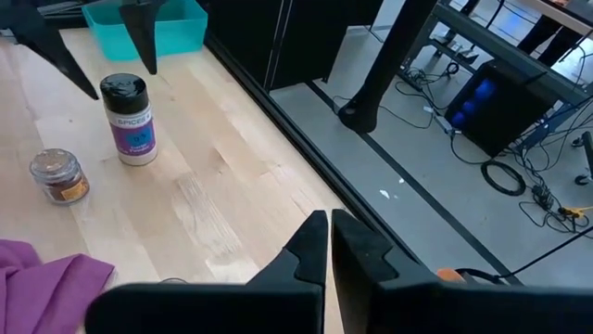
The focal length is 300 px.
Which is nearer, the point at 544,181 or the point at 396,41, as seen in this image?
the point at 396,41

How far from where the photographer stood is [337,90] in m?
2.149

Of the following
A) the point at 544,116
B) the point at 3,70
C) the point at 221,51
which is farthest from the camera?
the point at 544,116

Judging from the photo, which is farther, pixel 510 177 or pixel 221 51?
pixel 510 177

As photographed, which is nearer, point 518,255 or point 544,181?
point 518,255

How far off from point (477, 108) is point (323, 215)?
2.352 metres

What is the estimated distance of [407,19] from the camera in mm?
1442

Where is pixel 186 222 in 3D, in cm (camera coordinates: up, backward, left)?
(-6.4, -36.1, 13.6)

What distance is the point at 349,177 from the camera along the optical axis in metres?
1.649

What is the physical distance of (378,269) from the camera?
2.47 inches

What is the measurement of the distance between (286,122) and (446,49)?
2.575 m

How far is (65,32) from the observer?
51.4cm

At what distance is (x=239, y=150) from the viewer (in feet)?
1.481

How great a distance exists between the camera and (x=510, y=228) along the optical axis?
5.662 ft

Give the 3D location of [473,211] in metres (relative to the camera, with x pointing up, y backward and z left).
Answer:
(-0.246, -1.738, -1.013)

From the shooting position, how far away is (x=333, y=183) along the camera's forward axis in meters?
0.448

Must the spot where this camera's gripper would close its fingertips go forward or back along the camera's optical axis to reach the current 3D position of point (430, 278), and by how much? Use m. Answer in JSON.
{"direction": "back", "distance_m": 0.052}

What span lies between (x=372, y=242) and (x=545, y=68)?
2.369 metres

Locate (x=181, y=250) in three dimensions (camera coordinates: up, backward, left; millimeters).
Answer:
(-93, -338, 134)

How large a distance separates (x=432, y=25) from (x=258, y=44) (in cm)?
154.8

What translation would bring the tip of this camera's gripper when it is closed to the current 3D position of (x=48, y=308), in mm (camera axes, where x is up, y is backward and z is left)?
(-102, -148, 228)

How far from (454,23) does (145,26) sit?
7.723ft

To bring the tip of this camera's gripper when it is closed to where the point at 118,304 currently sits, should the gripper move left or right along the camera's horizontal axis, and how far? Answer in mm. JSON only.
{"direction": "left", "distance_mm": 32}

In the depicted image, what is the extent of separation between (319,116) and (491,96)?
1.154 m

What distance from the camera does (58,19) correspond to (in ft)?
1.671

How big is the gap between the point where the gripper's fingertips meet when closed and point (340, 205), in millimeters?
332

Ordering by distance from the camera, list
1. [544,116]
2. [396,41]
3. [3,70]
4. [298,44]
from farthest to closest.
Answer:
[544,116] → [298,44] → [396,41] → [3,70]
